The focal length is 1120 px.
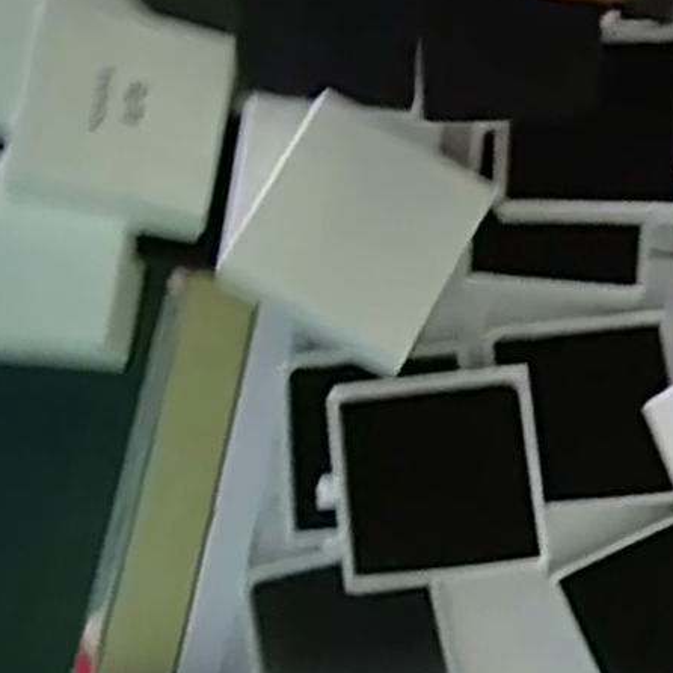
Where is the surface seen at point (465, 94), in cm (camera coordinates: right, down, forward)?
(6.1, -11.3, 52.6)

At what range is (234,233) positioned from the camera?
51.5 cm

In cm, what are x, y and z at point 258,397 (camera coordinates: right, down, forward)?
(-3.6, 3.0, 54.4)

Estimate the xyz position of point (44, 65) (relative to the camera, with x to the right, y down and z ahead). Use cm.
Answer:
(-13.3, -12.5, 54.9)

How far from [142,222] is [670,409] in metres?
0.27

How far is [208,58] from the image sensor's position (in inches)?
22.27

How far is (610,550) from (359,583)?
116 mm

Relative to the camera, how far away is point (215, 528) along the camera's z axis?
21.43 inches

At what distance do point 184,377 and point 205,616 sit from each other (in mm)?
115

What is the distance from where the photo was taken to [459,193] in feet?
1.67

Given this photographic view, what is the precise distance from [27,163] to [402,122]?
178 mm

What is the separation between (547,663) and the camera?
1.606 feet

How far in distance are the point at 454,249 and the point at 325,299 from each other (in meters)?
0.06

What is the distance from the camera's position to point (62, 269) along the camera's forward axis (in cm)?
57.3

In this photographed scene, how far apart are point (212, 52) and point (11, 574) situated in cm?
29.9

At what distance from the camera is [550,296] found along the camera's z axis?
53.1 centimetres

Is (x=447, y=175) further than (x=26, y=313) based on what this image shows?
No

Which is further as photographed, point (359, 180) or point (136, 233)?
point (136, 233)

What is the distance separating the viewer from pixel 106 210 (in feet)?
1.86

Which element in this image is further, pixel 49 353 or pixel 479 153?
pixel 49 353

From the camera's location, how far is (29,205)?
0.57 m
